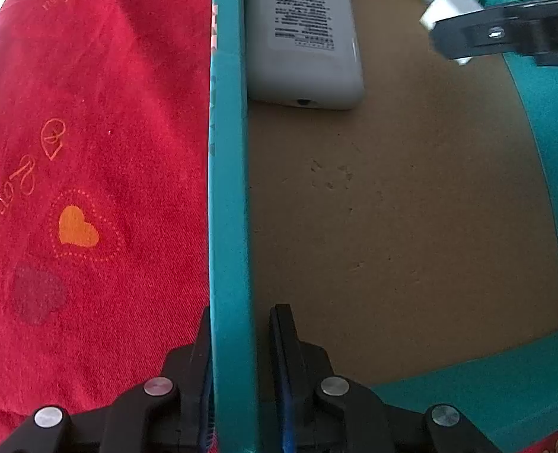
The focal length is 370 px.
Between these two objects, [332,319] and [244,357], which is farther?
[332,319]

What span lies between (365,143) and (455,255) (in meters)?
0.068

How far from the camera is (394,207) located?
0.160m

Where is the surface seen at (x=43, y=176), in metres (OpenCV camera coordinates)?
(-0.114, -0.025, 0.150)

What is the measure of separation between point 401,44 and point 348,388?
0.600 ft

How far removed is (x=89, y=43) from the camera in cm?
17.2

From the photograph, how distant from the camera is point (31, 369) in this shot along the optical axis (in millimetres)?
128

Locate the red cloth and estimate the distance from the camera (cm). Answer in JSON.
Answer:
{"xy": [48, 156], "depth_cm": 15.3}

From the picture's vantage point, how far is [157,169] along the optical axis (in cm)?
15.6

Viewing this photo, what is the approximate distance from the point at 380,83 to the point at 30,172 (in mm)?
184

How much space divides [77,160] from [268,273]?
10.5cm

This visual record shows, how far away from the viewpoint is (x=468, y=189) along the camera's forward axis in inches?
6.55

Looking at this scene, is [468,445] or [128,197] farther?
[128,197]

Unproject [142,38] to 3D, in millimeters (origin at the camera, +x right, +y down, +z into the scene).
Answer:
(-73, -104, 172)

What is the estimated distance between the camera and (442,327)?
0.150 meters

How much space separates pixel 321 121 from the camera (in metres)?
0.164

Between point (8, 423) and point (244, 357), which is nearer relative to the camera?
point (244, 357)

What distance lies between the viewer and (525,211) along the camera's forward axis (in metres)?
0.169
